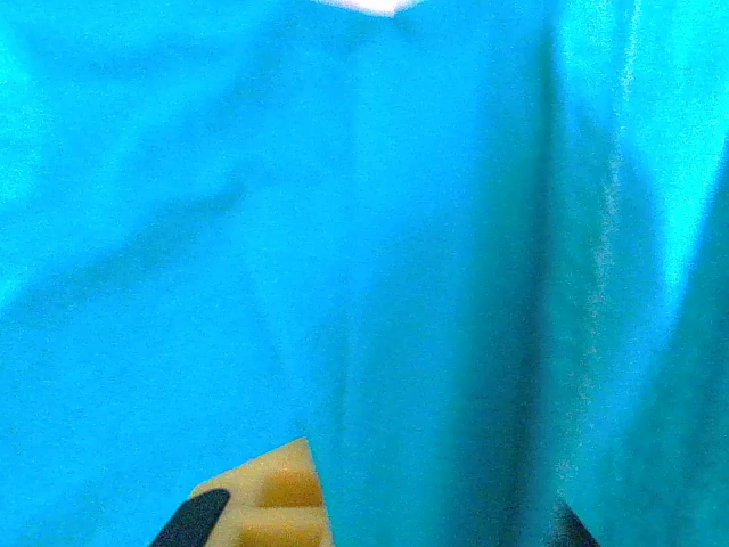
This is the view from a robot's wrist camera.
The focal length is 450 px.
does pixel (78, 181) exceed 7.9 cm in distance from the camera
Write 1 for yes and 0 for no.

1

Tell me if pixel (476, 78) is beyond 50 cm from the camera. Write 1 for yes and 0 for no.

0

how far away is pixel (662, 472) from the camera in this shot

approximately 15.5 cm

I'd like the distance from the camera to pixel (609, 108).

approximately 20.3 cm

